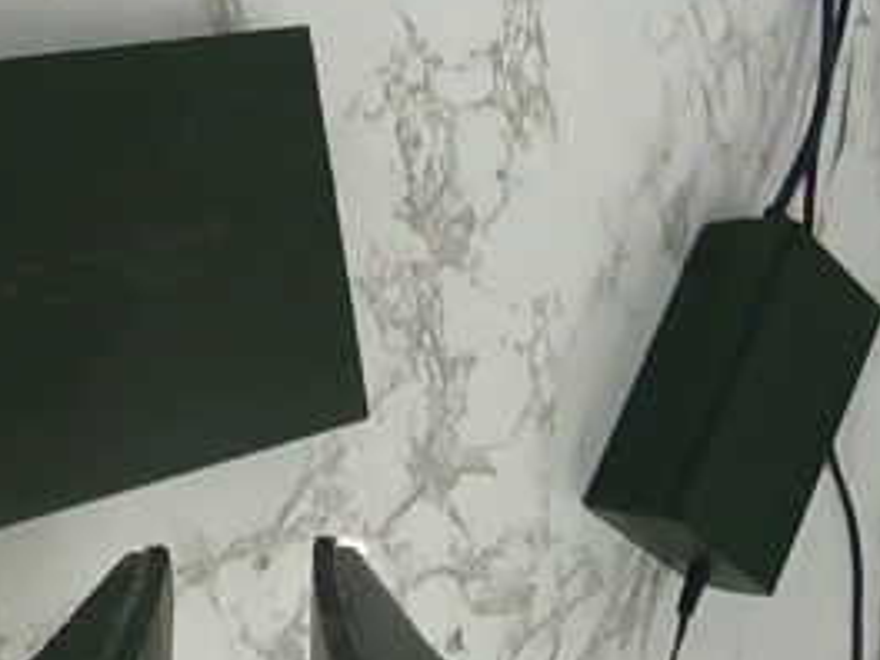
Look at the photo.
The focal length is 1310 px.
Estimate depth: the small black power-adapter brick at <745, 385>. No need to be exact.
~39 centimetres
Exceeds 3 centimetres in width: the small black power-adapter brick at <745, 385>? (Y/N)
Y
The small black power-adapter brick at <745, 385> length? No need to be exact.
~11 centimetres
